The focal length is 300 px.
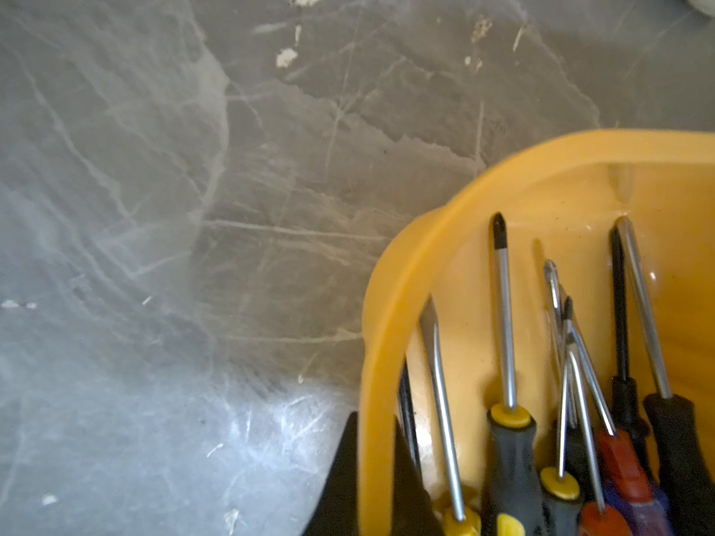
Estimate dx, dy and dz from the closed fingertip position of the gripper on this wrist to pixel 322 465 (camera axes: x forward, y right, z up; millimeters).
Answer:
(22, -17, -23)

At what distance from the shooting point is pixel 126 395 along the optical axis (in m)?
0.103

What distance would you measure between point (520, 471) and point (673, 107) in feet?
0.508

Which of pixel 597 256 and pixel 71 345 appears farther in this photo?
pixel 597 256

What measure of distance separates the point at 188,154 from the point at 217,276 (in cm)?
3.7

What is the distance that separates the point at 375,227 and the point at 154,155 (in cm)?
7.3

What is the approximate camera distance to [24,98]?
0.284ft

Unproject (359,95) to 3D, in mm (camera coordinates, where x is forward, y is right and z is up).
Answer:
(101, 1, 55)

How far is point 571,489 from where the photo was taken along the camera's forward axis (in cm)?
12.0

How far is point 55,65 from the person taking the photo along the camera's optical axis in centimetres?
8.7

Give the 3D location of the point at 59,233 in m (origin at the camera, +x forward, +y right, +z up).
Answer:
(0.093, -0.090, 0.010)

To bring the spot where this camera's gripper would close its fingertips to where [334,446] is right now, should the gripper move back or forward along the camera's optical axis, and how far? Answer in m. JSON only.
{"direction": "forward", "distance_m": 0.022}

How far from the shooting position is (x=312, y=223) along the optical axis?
0.105 meters

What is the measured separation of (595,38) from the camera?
4.41 inches

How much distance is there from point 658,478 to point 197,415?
18.5 centimetres

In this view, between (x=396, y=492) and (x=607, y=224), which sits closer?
(x=396, y=492)

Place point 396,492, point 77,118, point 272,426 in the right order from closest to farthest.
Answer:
1. point 396,492
2. point 77,118
3. point 272,426

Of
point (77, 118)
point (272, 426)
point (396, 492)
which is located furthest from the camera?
point (272, 426)

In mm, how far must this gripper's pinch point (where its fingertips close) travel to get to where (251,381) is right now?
44

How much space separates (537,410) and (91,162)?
184 mm

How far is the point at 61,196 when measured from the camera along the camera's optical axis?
3.60 inches

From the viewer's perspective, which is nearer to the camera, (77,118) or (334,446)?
(77,118)

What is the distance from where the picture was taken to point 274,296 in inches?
4.18

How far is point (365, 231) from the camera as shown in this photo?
0.108 metres

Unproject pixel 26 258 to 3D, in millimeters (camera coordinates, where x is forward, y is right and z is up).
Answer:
(92, -99, 3)

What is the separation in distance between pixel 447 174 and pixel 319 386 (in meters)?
0.088

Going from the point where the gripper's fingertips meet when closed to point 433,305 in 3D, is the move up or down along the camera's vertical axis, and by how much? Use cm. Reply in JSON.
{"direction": "up", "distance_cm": 3.5}
